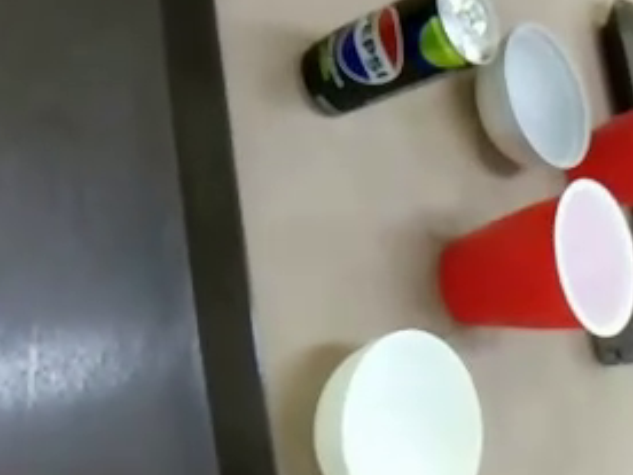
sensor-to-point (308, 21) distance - 0.559 metres
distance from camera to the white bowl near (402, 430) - 0.485 metres
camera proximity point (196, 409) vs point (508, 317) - Point (196, 409)
